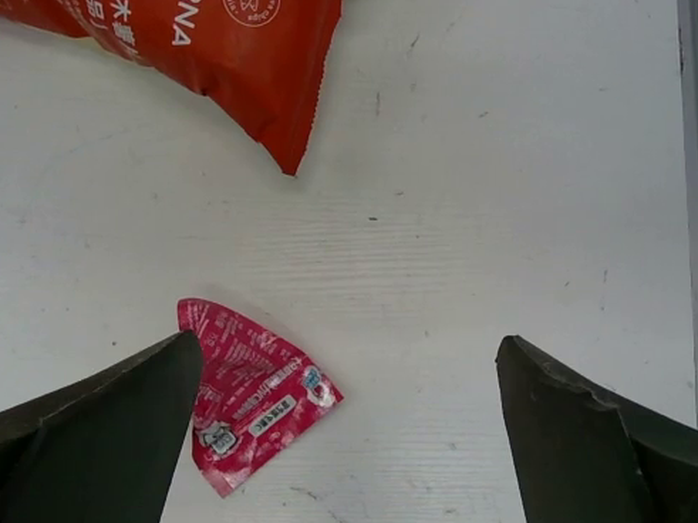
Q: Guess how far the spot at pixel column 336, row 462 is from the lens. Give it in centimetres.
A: 31.2
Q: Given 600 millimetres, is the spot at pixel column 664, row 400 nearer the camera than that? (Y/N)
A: Y
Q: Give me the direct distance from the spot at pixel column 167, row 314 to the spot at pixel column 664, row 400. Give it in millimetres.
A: 293
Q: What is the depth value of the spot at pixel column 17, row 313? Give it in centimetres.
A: 32.2
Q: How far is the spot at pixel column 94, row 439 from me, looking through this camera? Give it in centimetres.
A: 9.4
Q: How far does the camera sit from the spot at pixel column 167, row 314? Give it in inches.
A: 12.6
